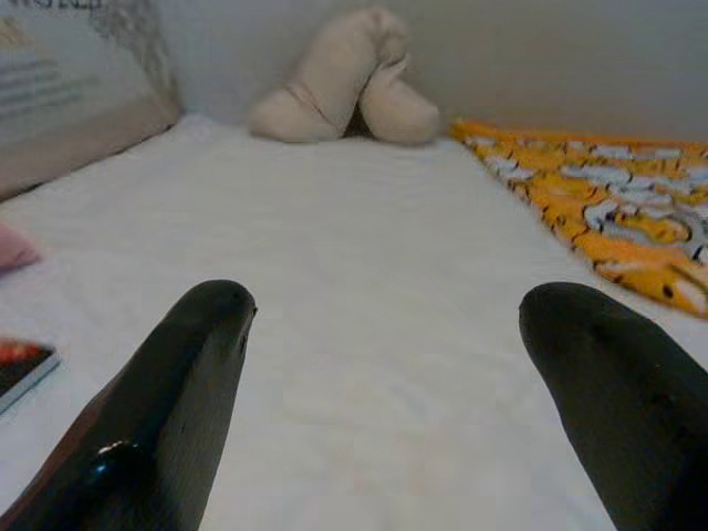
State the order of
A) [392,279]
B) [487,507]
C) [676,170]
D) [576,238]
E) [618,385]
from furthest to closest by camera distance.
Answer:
[676,170]
[576,238]
[392,279]
[487,507]
[618,385]

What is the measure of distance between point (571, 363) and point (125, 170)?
2.855 ft

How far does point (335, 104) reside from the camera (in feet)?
3.558

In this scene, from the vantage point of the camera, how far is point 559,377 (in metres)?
0.090

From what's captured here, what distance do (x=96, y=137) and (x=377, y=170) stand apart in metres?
0.541

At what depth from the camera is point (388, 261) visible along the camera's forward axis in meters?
0.573

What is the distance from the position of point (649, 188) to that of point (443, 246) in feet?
1.825

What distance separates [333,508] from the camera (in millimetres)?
276

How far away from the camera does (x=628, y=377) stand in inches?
2.72

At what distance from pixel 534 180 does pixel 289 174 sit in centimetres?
47.8

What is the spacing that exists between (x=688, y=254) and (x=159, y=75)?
115.7 cm

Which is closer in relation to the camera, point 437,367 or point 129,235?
point 437,367

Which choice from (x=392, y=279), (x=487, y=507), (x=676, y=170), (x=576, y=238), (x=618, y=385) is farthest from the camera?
(x=676, y=170)

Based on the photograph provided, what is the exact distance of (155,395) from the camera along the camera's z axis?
0.061 metres

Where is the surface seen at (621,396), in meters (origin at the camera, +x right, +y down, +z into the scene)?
(0.043, 0.021, 0.071)

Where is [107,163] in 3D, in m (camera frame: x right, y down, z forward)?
(-0.449, -0.186, 0.834)

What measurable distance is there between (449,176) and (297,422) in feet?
2.270

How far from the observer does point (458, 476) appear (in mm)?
304

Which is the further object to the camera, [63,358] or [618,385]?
[63,358]

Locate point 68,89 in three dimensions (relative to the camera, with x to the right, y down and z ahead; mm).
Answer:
(-506, -313, 808)

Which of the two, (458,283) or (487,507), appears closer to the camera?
(487,507)

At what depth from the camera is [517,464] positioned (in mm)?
317

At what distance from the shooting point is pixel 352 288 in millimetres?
509
